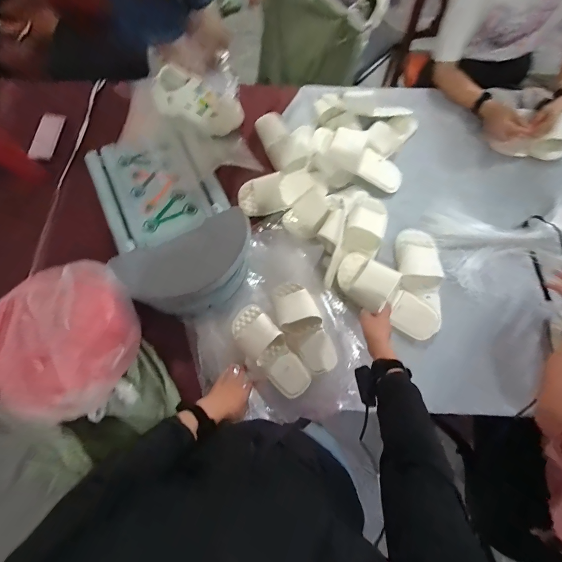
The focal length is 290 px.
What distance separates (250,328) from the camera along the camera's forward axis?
678 millimetres

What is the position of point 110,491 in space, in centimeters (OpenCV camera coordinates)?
(-20.9, 25.8, 36.1)

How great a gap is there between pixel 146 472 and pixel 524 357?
784 mm

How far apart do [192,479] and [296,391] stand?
0.30 m

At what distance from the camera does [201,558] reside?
339 mm

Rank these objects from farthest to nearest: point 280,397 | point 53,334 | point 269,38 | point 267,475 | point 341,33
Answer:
point 269,38
point 341,33
point 280,397
point 53,334
point 267,475

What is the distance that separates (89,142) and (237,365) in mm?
774

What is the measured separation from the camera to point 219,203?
0.72 metres

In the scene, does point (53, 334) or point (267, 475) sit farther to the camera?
point (53, 334)

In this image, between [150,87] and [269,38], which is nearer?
[150,87]

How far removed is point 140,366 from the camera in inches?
26.21

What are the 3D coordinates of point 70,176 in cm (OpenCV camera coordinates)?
(-58.0, -29.0, 81.4)

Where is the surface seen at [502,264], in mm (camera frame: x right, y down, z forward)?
(548, -40, 729)

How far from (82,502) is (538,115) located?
1.22 m

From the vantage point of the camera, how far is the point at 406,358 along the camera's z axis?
2.351 feet

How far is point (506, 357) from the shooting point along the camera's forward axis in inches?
26.90

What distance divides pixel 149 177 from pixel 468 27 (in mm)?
996

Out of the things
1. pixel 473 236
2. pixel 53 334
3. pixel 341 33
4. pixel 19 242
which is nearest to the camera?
pixel 53 334

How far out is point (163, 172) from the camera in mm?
767

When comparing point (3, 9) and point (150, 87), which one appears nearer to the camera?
point (150, 87)

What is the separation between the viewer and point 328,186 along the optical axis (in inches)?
32.17

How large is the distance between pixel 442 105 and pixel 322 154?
16.42 inches

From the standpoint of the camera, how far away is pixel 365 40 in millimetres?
1048
